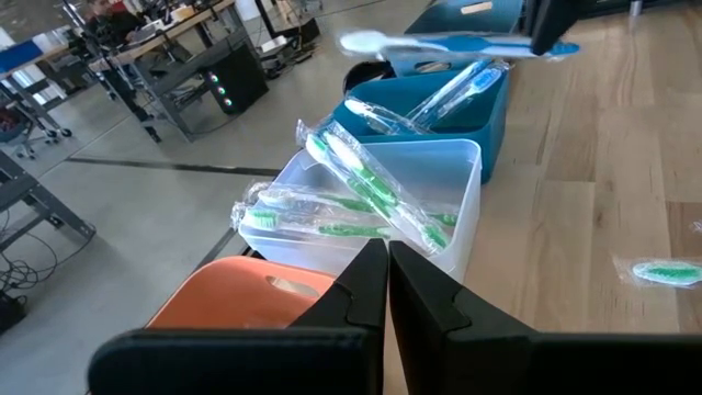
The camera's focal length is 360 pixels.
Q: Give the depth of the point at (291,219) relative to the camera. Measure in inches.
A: 12.2 in
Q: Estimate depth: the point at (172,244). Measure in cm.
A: 219.5 cm
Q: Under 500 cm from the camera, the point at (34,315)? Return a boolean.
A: true
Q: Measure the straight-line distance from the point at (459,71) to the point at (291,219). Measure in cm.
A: 24.8 cm
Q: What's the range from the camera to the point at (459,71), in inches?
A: 15.4 in
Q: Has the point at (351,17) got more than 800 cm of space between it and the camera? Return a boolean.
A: false
